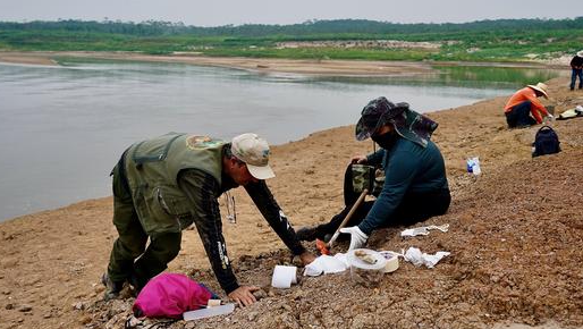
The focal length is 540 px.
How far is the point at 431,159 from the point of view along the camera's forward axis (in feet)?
13.8

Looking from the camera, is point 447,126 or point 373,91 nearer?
point 447,126

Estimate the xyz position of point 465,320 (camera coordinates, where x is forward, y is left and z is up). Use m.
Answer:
(2.90, -0.93, -0.83)

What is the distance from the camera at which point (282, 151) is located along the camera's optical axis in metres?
12.7

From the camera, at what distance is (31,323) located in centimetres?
460

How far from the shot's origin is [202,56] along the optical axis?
6098 cm

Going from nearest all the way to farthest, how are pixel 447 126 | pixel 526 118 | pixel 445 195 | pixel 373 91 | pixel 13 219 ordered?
pixel 445 195
pixel 13 219
pixel 526 118
pixel 447 126
pixel 373 91

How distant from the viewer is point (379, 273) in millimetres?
3402

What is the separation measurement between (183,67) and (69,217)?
3892 centimetres

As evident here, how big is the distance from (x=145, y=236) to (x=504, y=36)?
75846 mm

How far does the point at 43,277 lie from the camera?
586 centimetres

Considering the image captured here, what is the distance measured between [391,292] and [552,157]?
3.48 metres

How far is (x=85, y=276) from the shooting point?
5.78 m

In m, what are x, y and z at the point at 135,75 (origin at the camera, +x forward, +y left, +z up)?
(36.97, 10.62, 6.07)

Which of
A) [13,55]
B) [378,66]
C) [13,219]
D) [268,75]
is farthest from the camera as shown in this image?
[13,55]

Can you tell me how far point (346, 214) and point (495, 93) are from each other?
22559mm

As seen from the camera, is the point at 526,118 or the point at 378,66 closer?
the point at 526,118

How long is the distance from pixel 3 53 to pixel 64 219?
2418 inches

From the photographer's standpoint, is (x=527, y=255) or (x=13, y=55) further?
(x=13, y=55)

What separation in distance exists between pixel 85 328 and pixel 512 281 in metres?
2.85

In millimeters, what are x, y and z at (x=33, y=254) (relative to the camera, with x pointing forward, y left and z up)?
(6676, 3175, -1109)

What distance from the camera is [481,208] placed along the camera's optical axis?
452 centimetres

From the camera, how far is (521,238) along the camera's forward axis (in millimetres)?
3597
